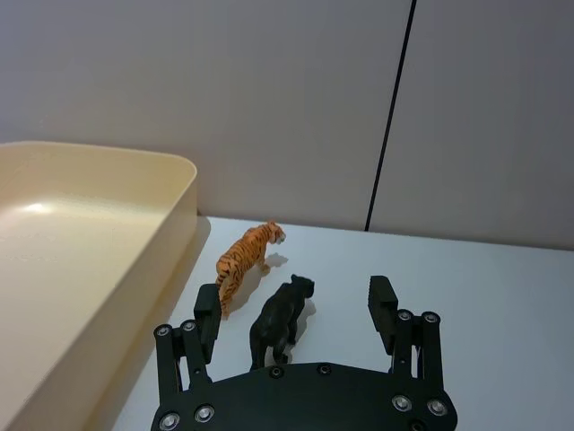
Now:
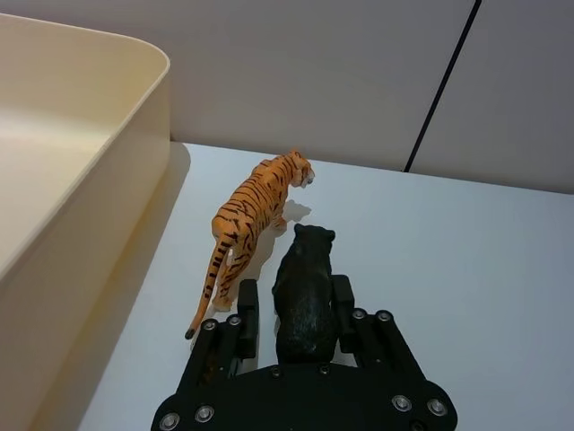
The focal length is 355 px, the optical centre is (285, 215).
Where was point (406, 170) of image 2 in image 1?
[366, 229]
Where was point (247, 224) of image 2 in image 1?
[235, 265]
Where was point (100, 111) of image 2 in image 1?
[154, 198]
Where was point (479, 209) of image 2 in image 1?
[414, 257]
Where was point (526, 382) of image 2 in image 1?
hidden
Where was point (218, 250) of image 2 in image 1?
[218, 279]
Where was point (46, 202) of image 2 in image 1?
[120, 256]
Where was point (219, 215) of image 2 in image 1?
[220, 260]
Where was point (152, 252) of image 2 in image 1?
[183, 286]
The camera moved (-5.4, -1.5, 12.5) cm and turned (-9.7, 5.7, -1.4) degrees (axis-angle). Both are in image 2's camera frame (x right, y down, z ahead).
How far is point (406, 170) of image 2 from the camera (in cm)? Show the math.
Same point in image 1: (366, 229)
Lens distortion: small
Without the rotation = (366, 229) rotated by (9.7, -5.7, 1.4) degrees = (330, 170)
Parallax in x = 330 - 406 = -76 px
Pixels from centre = 330 - 285 = 45 px
Depth = (focal length · move right - pixels from centre · move ahead) / parallax = (355 · (-5.4) - 45 · 12.5) / (-76) = (-1917 - 562.5) / (-76) = -2479.5 / (-76) = 32.6 cm
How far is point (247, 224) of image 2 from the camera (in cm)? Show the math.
Same point in image 1: (235, 265)
Lens distortion: small
Without the rotation = (235, 265) rotated by (9.7, -5.7, 1.4) degrees = (198, 203)
Parallax in x = 198 - 247 = -49 px
Pixels from centre = 198 - 285 = -87 px
Depth = (focal length · move right - pixels from centre · move ahead) / parallax = (355 · (-5.4) - (-87) · 12.5) / (-49) = (-1917 - (-1087.5)) / (-49) = -829.5 / (-49) = 16.9 cm
